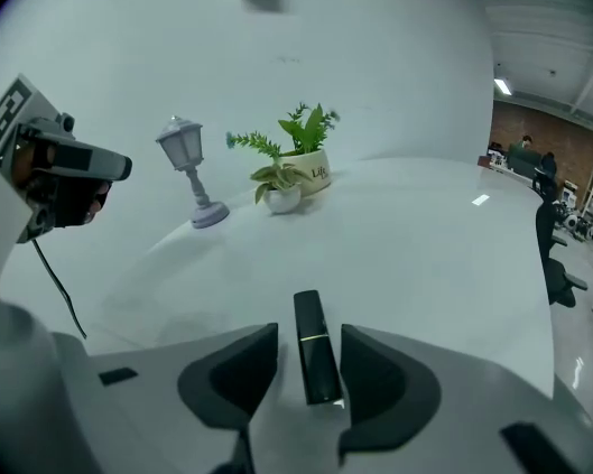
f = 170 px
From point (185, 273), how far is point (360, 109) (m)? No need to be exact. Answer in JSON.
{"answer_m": 0.63}
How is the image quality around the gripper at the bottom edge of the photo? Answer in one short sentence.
The nearest parts of the gripper look soft and blurry.
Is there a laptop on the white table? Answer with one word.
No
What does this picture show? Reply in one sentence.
A gripper's two black fingers are on either side of a small black tube-like object over a white table, with a small lamp and potted plants further back and another gripper device at the left.
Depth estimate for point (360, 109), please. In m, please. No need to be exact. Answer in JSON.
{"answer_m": 0.45}
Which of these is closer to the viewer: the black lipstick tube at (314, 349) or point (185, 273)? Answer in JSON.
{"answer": "black lipstick tube at (314, 349)"}
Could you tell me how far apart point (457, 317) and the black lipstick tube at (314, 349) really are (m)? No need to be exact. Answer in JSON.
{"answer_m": 0.12}
